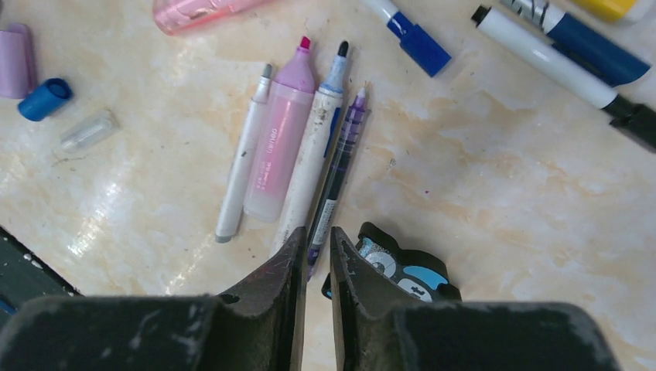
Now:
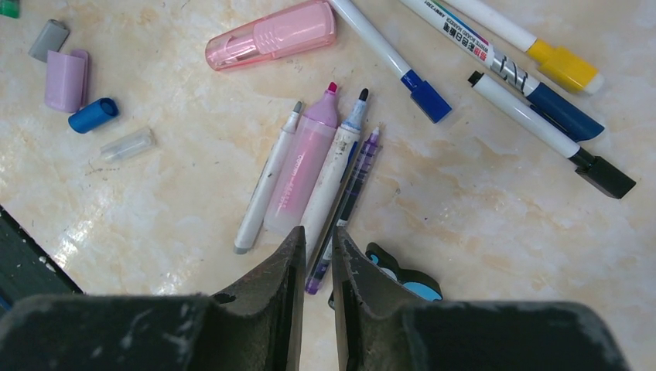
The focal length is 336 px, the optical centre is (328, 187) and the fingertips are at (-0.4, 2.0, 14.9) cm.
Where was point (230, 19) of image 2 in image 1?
out of view
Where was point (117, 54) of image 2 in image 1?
[59, 25]
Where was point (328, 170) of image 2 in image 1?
[308, 144]
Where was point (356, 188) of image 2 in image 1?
[343, 162]
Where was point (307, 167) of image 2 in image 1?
[284, 142]
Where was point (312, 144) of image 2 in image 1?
[288, 114]
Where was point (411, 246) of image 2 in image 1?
[412, 223]
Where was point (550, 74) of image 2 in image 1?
out of view
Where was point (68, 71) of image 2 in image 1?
[7, 50]
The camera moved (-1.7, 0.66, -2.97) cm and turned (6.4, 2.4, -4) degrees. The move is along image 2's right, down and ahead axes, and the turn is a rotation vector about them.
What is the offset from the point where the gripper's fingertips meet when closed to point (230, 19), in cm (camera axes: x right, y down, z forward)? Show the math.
In image 1: out of view, so can't triangulate
Estimated depth ~ 21.7 cm
Right of the camera ~ -6.4 cm
Down from the camera ~ -11.0 cm
Offset = (right, down, depth) - fingertips = (-6.4, -11.0, 21.7) - (-0.4, 2.0, 14.9) = (-6.0, -13.0, 6.8) cm
Is that point where the fingertips would close? no
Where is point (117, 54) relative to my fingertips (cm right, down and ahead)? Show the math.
In image 1: (59, 25)
Lens distortion: small
Corrected for the turn = (59, 25) rotated by (-6.4, -2.4, 4) degrees = (60, 46)
Parallax in x = 60 - 117 = -57 px
Pixels from centre = 60 - 328 = -268 px
Depth = (focal length * move right - pixels from centre * move ahead) / parallax = (336 * (-1.7) - (-268) * (-2.97)) / (-57) = (-571.2 - 795.96) / (-57) = -1367.16 / (-57) = 24.0 cm
Right of the camera ~ -15.3 cm
Down from the camera ~ -9.7 cm
Offset = (right, down, depth) - fingertips = (-15.3, -9.7, 24.0) - (-0.4, 2.0, 14.9) = (-14.9, -11.7, 9.1) cm
Is that point where the fingertips would close? no
